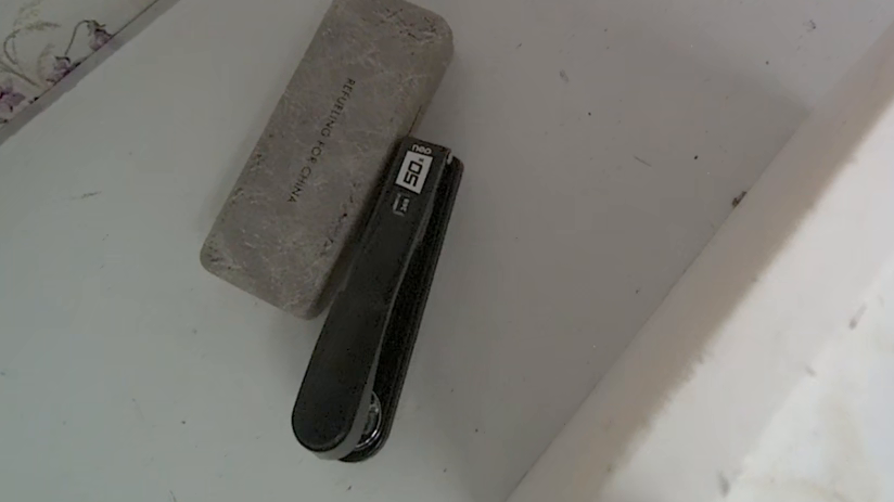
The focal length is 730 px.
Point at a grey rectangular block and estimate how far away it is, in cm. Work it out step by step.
Position in the image: (364, 85)
Opposite edges: (254, 294), (404, 2)
Apparent size = √((404 − 254)² + (294 − 2)²) = 328 px
Actual size ≈ 15.8 cm
Depth = focal length × actual size / apparent size = 730 × 15.8 / 328 = 35.2 cm
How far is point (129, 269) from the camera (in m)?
0.394
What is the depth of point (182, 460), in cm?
36.8
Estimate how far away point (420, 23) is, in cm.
38.4
